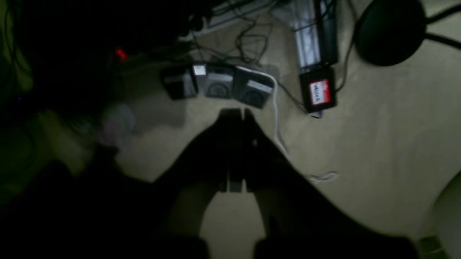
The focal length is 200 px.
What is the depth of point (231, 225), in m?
0.95
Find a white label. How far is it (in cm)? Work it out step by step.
Location: (255, 85)
Opposite edges: (248, 82), (271, 91)
Span in the image = sqrt((271 - 248)^2 + (91 - 82)^2) = 25 px
Real span: about 8.6 cm
Depth = focal length * real span / span in the image = 200 * 8.6 / 25 = 68.8 cm
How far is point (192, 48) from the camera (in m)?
0.62
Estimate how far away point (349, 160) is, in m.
0.82
